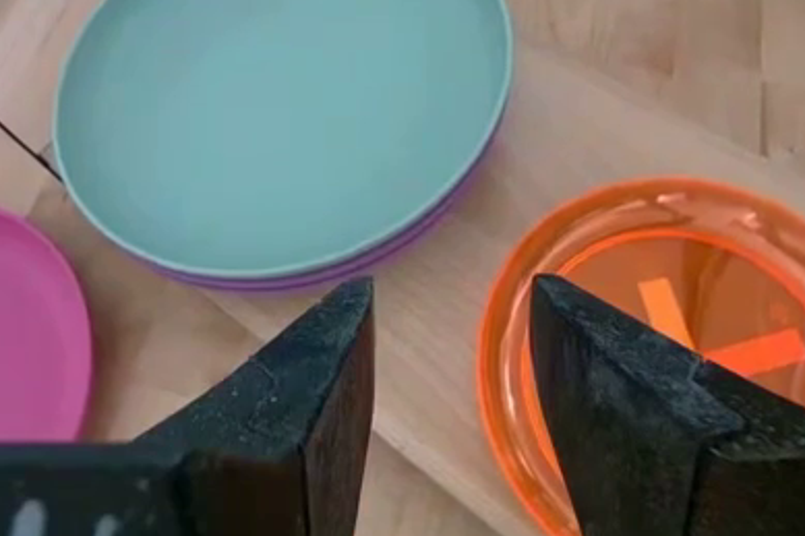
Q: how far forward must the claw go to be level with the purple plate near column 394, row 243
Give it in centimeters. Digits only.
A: 12.9
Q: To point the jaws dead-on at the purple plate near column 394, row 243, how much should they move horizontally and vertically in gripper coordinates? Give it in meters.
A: 0.011 to the left, 0.045 down
